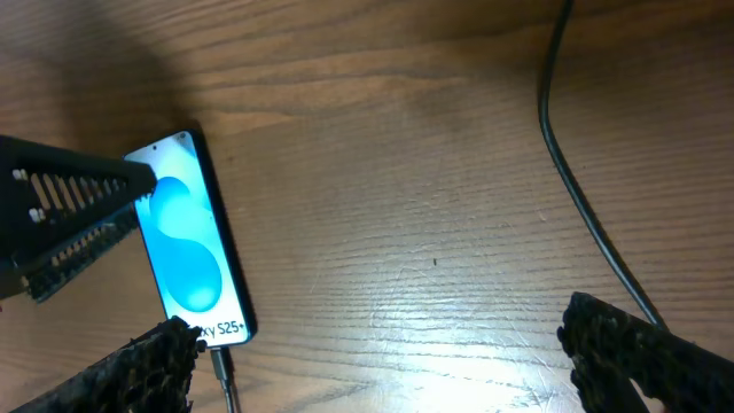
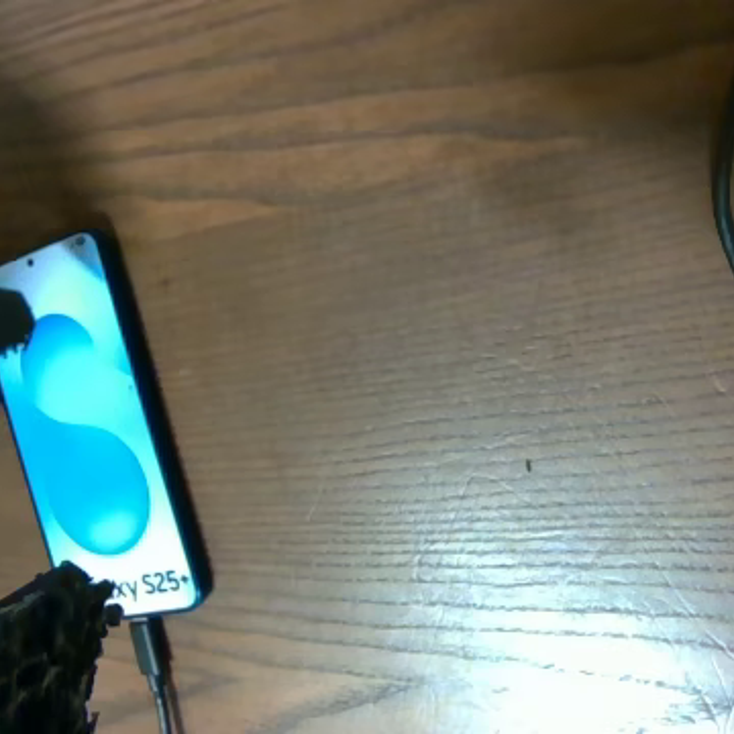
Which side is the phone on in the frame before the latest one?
left
